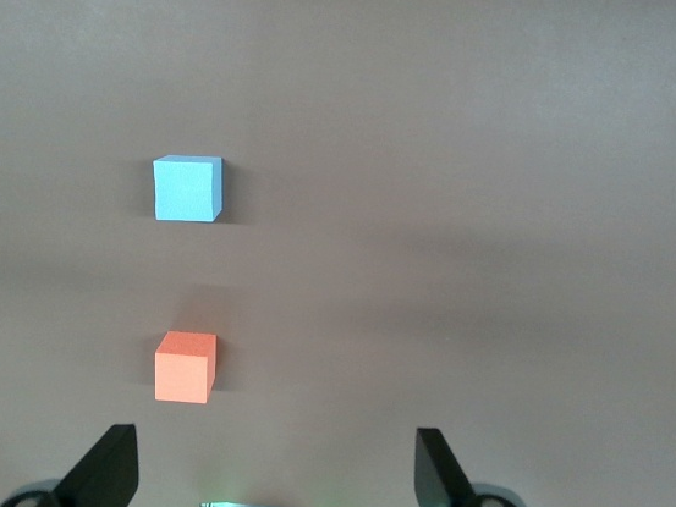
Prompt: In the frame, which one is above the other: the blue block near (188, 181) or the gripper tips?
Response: In the frame, the blue block near (188, 181) is above the gripper tips.

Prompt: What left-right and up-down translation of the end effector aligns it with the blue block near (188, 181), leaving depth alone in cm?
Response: I'd say 10.9 cm left and 10.7 cm up.

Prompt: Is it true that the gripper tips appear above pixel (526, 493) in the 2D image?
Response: Yes.

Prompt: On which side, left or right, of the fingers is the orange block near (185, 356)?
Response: Left.

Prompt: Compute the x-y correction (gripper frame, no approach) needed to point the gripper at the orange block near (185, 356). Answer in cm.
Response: Shift 13.1 cm left and 8.6 cm down.

